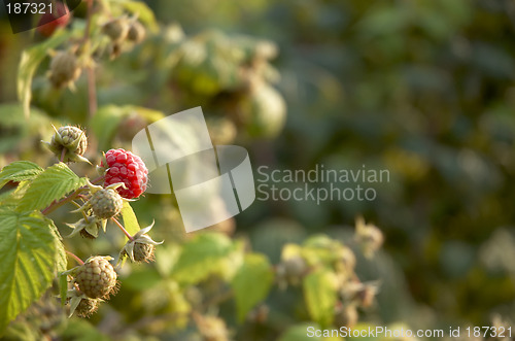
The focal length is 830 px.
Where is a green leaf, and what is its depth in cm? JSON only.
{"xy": [33, 65], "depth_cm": 40.3}
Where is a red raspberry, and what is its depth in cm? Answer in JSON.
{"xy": [126, 172], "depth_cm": 30.1}
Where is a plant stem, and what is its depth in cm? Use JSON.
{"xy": [62, 202], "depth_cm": 29.0}
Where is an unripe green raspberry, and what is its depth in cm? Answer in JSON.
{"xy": [96, 277], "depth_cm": 28.7}
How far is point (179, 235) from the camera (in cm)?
52.2
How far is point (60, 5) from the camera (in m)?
0.431
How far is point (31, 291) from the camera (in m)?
0.277
